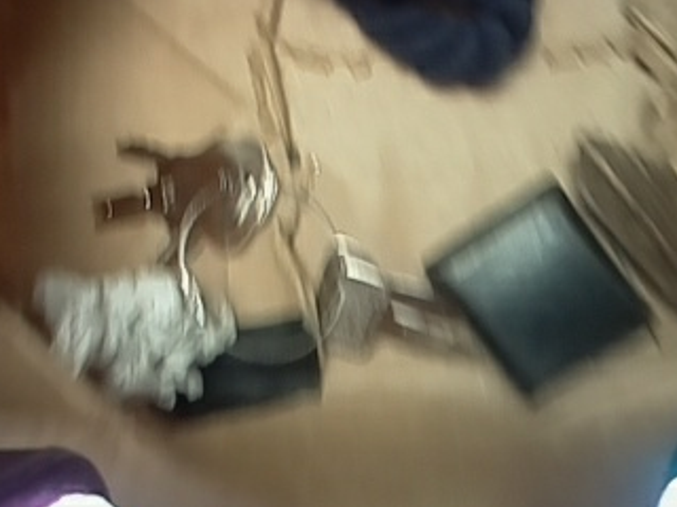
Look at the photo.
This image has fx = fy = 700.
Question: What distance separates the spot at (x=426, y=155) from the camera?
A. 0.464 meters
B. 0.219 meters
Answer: B

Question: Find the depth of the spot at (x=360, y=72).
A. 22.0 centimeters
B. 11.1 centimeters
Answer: A

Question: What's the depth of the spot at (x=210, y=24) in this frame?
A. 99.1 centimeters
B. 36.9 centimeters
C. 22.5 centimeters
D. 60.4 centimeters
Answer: C

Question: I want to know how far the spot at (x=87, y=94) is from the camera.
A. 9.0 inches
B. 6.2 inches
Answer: A

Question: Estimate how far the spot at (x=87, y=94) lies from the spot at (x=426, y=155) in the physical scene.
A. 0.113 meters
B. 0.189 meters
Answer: A

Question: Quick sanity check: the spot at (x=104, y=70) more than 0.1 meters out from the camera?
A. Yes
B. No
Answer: A

